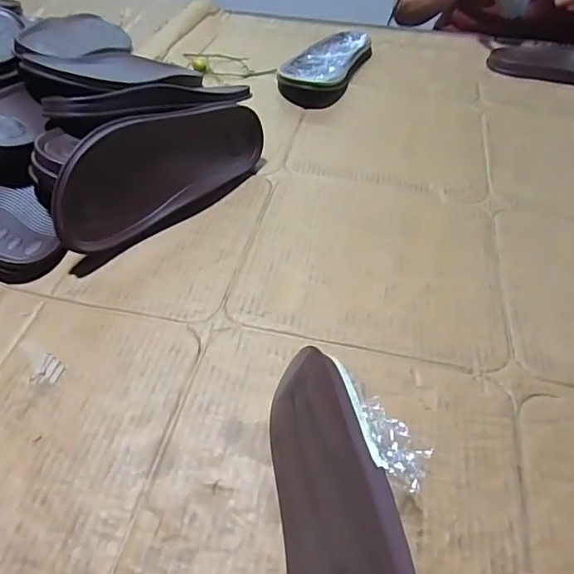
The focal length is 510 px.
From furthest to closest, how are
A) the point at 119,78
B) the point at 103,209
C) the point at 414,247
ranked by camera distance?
the point at 119,78 > the point at 414,247 > the point at 103,209

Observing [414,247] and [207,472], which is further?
[414,247]

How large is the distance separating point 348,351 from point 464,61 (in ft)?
2.102

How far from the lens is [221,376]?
0.381 meters

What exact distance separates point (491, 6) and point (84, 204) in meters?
0.877

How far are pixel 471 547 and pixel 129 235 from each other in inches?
14.62

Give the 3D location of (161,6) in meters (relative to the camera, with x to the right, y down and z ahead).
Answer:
(-0.223, -0.499, 0.903)

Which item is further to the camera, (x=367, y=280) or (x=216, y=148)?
(x=216, y=148)

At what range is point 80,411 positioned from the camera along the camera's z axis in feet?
1.182

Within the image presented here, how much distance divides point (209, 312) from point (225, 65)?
1.629 feet

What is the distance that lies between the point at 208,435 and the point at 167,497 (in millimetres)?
46

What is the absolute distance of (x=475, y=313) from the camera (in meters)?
0.441

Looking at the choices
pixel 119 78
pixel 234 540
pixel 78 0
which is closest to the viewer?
pixel 234 540

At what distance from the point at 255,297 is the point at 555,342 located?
253 mm

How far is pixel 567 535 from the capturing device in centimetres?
31.5

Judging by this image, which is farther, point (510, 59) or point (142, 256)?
point (510, 59)

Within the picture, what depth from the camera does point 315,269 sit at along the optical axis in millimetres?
475

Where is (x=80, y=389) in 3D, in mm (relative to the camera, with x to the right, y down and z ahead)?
(-151, 75, 373)

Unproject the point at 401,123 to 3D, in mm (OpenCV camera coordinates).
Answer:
(154, -219, 680)

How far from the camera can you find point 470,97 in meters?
0.741

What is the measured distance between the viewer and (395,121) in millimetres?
684

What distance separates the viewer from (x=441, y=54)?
84.7 cm

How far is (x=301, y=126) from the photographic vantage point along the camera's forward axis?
2.199ft
